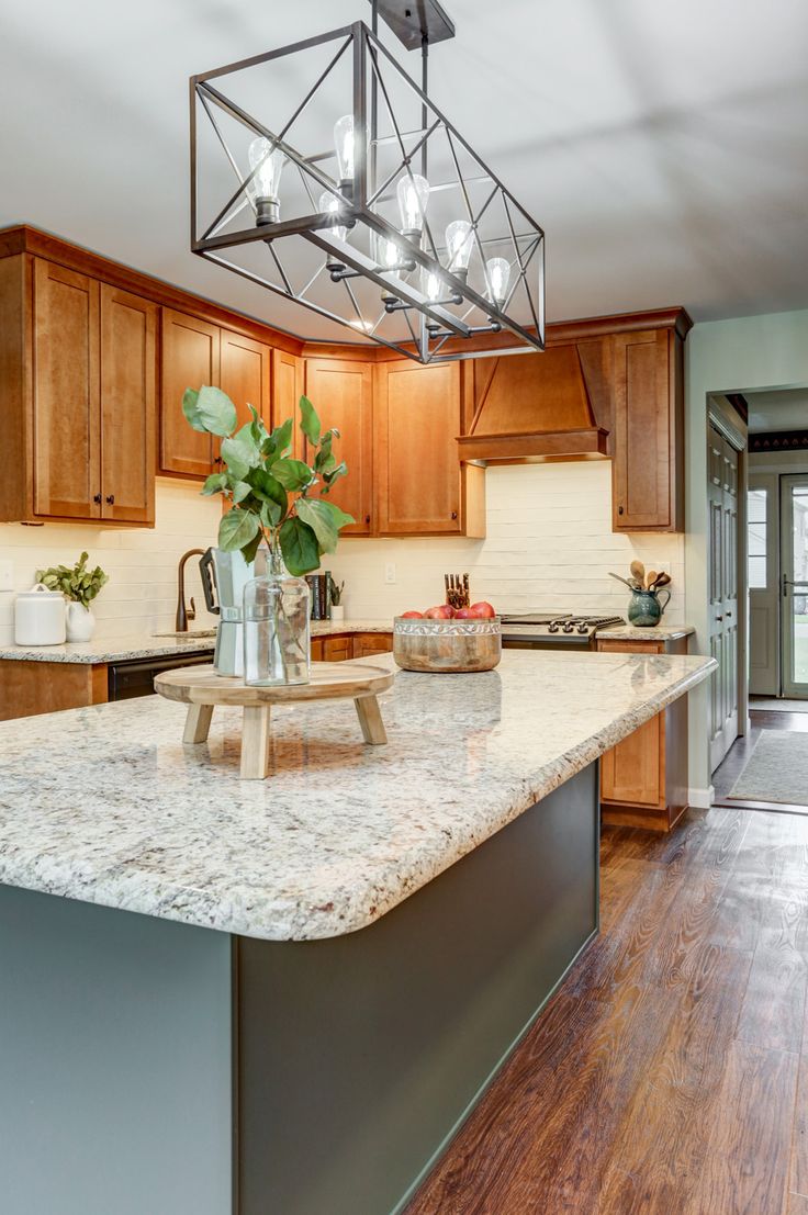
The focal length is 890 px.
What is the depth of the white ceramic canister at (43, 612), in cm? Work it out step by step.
Endpoints: (40, 585), (40, 647)
True size ≈ 24.6 cm
Apparent size = 647 − 585 = 62 px
Depth = focal length × true size ÷ apparent size = 890 × 24.6 ÷ 62 = 353.1 cm
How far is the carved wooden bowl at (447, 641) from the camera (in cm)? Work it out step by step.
Endpoints: (392, 645), (501, 645)
True size ≈ 28.7 cm
Apparent size = 501 − 392 = 109 px
Depth = focal length × true size ÷ apparent size = 890 × 28.7 ÷ 109 = 234.3 cm
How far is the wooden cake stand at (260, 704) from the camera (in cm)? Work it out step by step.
Endpoints: (154, 690), (393, 683)
True size ≈ 35.0 cm
Apparent size = √((393 − 154)² + (690 − 683)²) = 239 px
Depth = focal length × true size ÷ apparent size = 890 × 35.0 ÷ 239 = 130.3 cm
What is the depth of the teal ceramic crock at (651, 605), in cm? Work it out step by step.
Endpoints: (628, 605), (667, 605)
True size ≈ 19.5 cm
Apparent size = 667 − 628 = 39 px
Depth = focal length × true size ÷ apparent size = 890 × 19.5 ÷ 39 = 445.0 cm
